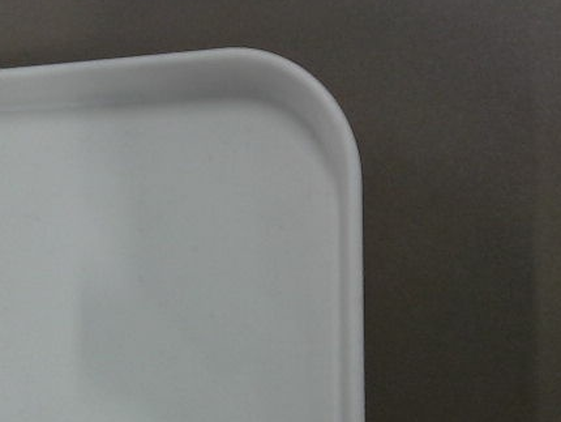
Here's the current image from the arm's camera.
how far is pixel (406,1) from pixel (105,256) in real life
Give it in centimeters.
12.2 cm.
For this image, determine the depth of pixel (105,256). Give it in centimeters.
19.4 cm.
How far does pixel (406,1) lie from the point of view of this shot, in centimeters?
17.8 cm.
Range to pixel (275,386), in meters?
0.179 m.
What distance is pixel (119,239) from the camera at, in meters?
0.193 m.
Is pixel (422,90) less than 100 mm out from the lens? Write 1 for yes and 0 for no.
0
